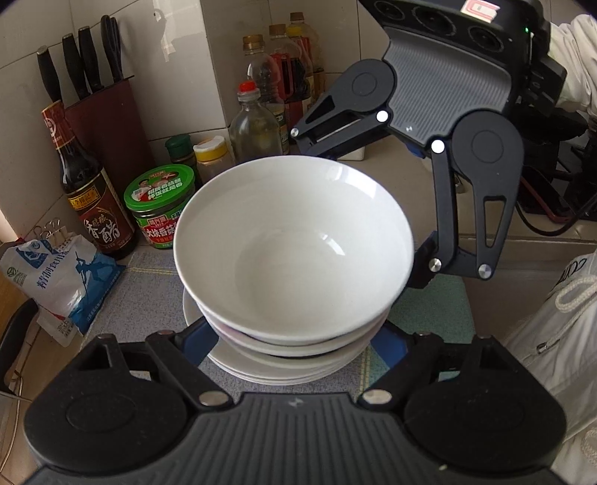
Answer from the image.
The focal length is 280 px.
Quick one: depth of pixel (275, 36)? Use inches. 16 in
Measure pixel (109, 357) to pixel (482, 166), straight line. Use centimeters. 17 cm
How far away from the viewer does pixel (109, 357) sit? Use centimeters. 7 cm
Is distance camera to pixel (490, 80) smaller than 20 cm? Yes
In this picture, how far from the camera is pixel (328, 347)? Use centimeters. 10 cm
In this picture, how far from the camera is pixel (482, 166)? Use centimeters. 11 cm
